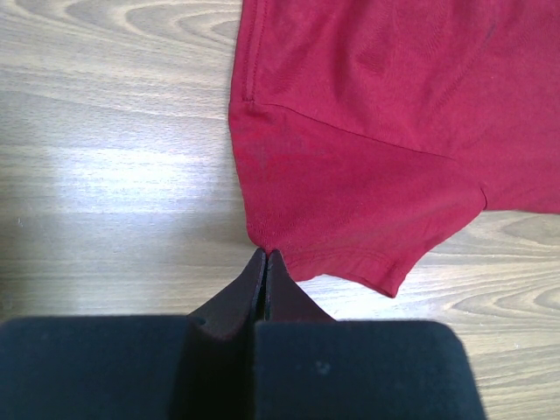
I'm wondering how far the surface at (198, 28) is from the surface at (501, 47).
26.5 centimetres

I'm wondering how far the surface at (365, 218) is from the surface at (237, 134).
11.1 centimetres

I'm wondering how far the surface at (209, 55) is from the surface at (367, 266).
19.5 centimetres

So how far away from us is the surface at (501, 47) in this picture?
30.4 centimetres

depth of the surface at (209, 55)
24.1 centimetres

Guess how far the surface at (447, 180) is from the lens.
28.0 centimetres

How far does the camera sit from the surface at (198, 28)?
23.9 centimetres

